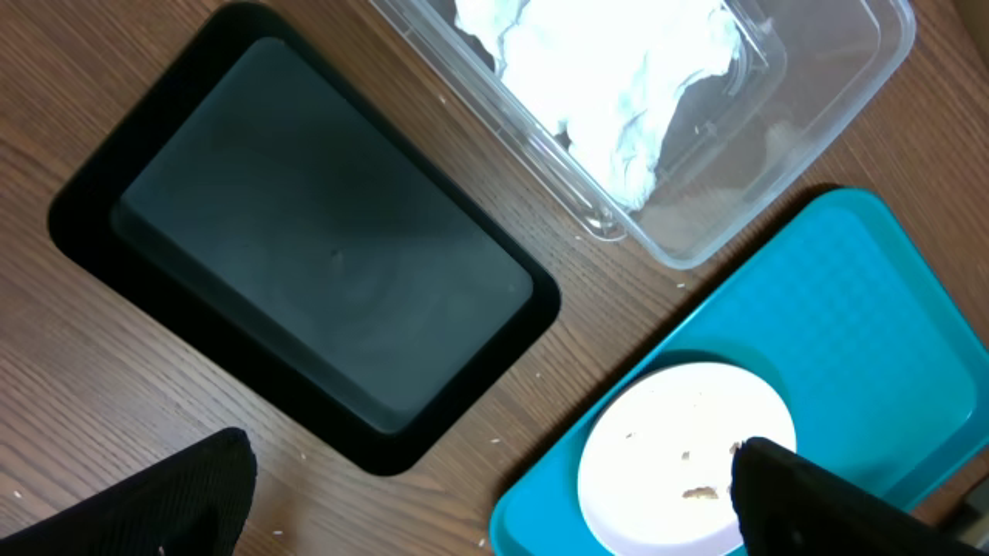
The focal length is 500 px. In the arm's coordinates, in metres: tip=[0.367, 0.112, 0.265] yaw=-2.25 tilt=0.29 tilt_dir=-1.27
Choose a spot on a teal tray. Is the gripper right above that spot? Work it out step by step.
Teal tray: at (832, 315)
Where the gripper would land: (433, 248)
Error right in the picture ≈ 0.329 m
Error up in the picture ≈ -0.061 m
Picture right, in the arm's axes = (cos(yaw), sin(yaw)) = (cos(-2.25), sin(-2.25)) = (-0.628, -0.778)
Picture up, in the arm's axes = (-sin(yaw), cos(yaw)) = (0.778, -0.628)
Move = error right × picture right + error up × picture up = 0.329 × (-0.628, -0.778) + (-0.061) × (0.778, -0.628) = (-0.254, -0.218) m
Target = tip + move = (0.367, 0.112) + (-0.254, -0.218) = (0.113, -0.106) m
Length of the move = √((-0.254)² + (-0.218)²) = 0.335 m
Lined up (within 0.02 m)? 0.335 ≥ 0.02, so no
